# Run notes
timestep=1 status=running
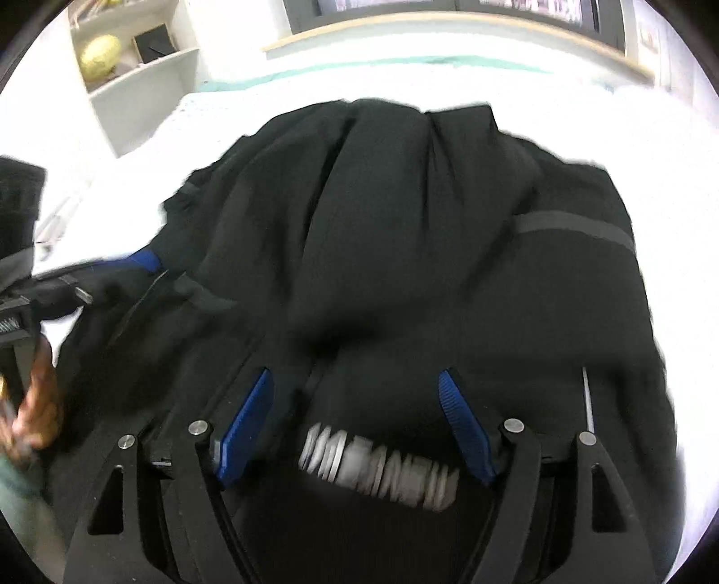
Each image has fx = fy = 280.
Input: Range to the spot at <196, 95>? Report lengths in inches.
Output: 28 inches
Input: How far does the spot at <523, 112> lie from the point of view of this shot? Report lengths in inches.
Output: 13 inches
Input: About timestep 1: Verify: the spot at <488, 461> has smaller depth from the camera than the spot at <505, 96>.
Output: Yes
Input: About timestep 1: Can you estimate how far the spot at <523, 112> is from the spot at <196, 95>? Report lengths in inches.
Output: 43 inches
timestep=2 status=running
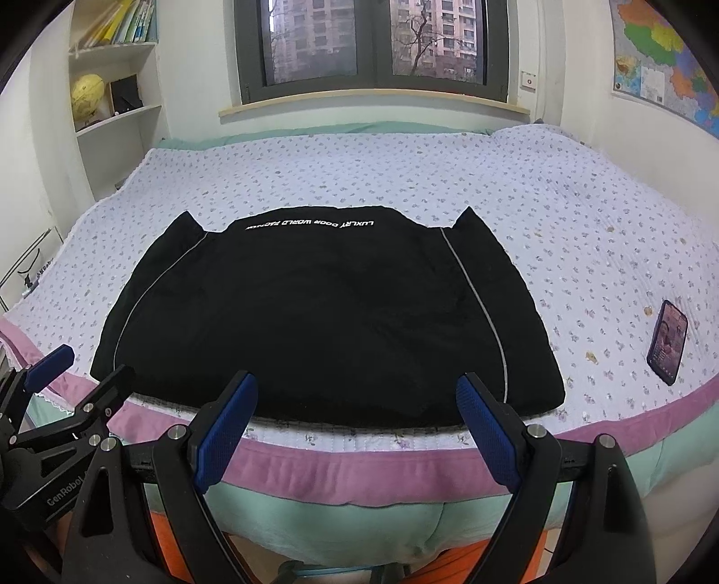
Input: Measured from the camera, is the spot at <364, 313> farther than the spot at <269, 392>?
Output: Yes
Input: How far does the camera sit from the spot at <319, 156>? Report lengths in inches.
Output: 33 inches
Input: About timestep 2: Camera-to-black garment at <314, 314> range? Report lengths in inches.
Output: 9 inches
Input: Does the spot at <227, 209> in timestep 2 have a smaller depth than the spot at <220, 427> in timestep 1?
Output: No
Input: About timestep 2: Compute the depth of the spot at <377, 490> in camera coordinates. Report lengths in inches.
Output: 7 inches
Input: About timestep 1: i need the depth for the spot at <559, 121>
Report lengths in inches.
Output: 12 inches
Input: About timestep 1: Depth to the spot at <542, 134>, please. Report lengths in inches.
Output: 11 inches
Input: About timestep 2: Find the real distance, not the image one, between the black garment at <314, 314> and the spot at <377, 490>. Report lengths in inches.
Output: 6 inches
